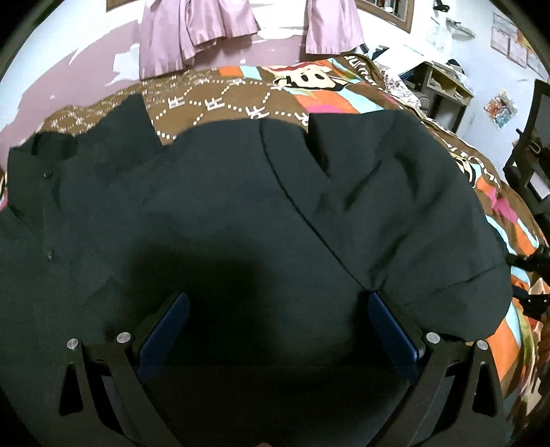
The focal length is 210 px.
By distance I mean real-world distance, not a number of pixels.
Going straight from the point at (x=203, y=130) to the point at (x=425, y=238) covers 20.1 cm.
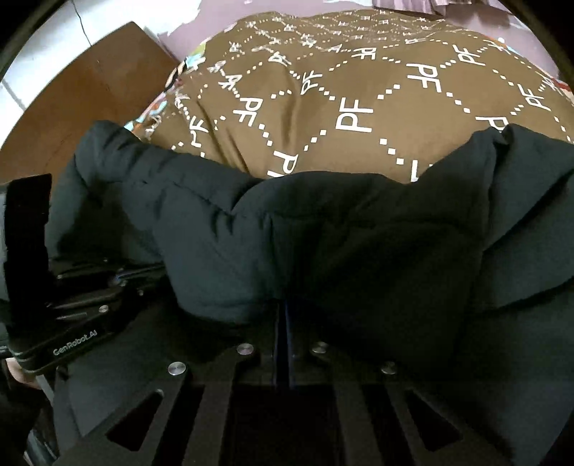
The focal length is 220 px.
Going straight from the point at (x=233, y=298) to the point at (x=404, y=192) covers 11.0 cm.
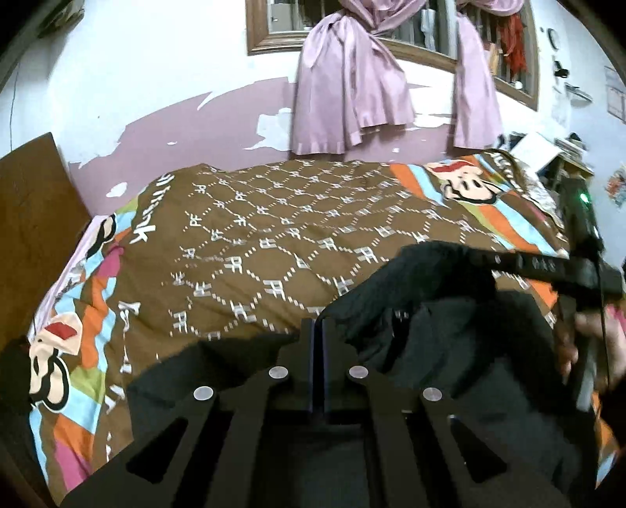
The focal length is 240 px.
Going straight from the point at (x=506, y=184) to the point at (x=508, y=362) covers 93.5 cm.
